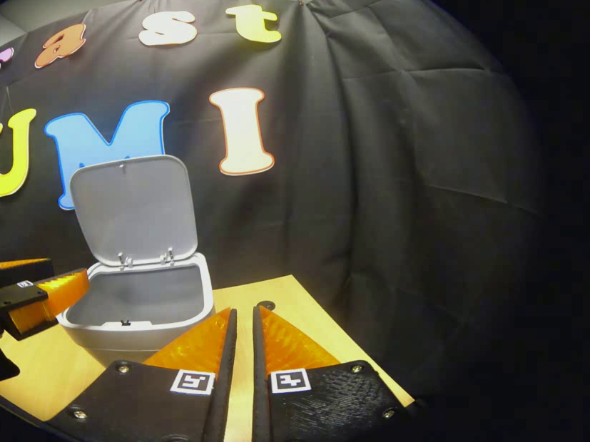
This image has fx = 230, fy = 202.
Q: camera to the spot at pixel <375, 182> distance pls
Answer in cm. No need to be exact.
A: 75
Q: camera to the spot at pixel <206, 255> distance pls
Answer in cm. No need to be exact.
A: 65
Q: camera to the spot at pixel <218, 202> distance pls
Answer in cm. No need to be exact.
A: 64
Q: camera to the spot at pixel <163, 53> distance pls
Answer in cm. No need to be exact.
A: 43
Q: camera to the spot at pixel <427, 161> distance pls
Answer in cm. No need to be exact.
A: 60
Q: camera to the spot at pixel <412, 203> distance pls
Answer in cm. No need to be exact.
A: 67
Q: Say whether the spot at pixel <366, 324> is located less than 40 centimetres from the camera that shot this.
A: no
